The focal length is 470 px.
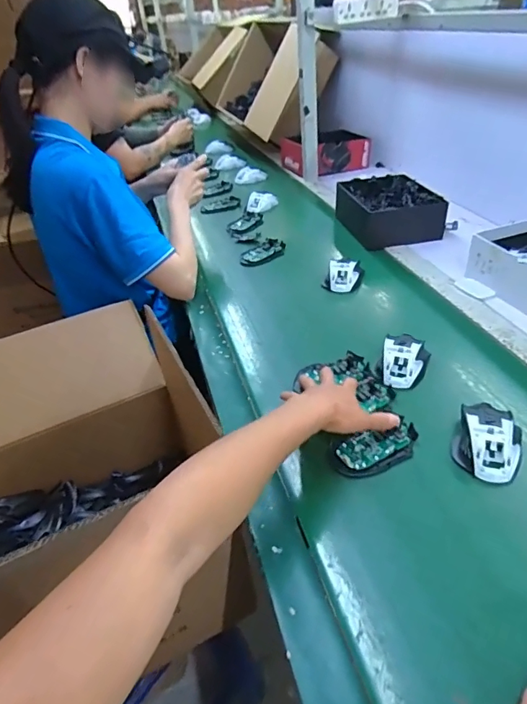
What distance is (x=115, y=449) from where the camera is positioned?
88.9cm

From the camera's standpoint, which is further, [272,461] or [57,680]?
[272,461]

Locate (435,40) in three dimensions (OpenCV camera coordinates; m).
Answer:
(0.461, -0.833, 1.259)

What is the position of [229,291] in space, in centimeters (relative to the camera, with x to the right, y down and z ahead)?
(-7.0, -12.3, 95.4)

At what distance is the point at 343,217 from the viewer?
116.0 cm

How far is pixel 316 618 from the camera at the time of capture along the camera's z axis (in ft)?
1.422

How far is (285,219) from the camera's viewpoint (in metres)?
1.208

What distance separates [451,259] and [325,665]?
2.624ft

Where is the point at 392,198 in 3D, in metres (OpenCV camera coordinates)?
(0.294, -0.349, 1.073)

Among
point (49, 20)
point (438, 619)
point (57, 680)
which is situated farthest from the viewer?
point (49, 20)

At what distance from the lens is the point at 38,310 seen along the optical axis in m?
1.462

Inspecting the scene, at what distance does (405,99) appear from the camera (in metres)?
1.383

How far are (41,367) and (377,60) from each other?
1295 mm

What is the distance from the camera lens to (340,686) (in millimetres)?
389

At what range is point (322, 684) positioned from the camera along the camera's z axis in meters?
0.391

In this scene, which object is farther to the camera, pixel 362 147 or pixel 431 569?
pixel 362 147

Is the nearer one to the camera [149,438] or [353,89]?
[149,438]

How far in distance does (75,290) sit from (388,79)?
43.54 inches

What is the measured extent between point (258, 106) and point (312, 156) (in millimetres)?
389

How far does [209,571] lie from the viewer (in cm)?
63.7

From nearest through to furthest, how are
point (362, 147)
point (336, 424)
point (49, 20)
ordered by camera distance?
1. point (336, 424)
2. point (49, 20)
3. point (362, 147)

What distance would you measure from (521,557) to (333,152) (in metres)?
1.295

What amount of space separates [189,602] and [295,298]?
541 millimetres
